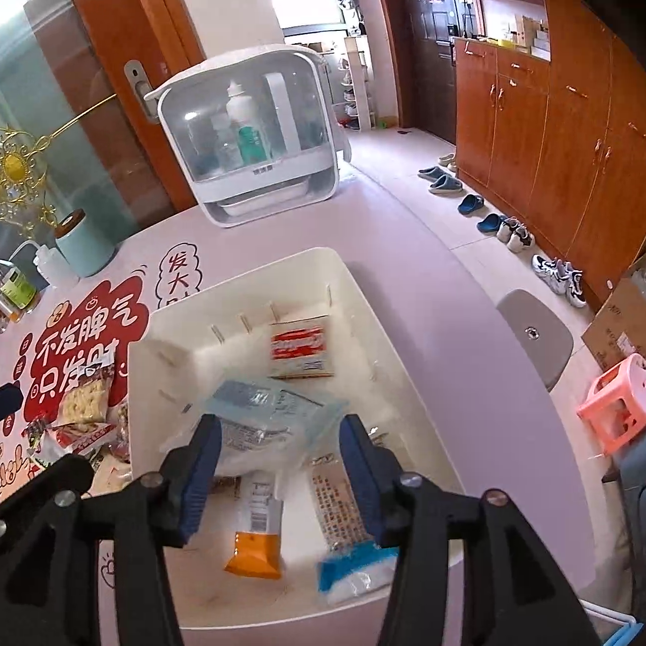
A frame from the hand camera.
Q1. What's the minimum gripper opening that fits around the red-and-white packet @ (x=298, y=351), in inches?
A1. approximately 2.5 inches

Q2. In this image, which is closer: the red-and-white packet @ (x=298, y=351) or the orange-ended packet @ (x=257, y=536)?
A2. the orange-ended packet

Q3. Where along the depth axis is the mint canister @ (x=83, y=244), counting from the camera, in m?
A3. approximately 0.516 meters

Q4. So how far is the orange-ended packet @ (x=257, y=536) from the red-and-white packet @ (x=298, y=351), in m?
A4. approximately 0.199 meters

